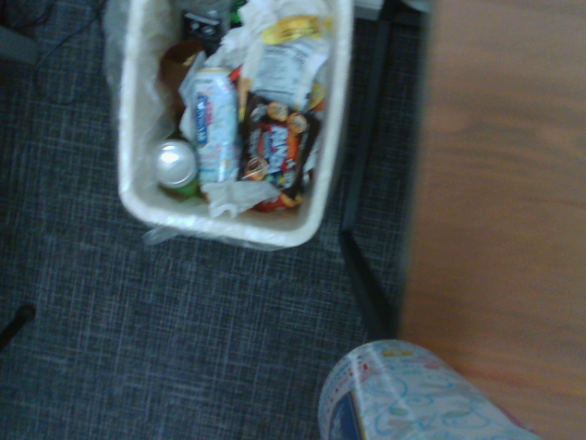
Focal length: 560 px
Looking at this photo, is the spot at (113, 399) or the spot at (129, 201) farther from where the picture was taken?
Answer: the spot at (113, 399)
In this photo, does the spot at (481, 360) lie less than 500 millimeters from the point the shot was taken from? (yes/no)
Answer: yes
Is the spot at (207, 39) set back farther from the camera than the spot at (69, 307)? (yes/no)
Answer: no
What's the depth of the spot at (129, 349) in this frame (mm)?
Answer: approx. 1030 millimeters
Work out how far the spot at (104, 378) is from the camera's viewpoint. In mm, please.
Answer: approx. 1038 millimeters
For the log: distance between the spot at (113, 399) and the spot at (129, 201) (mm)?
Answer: approx. 578 millimeters
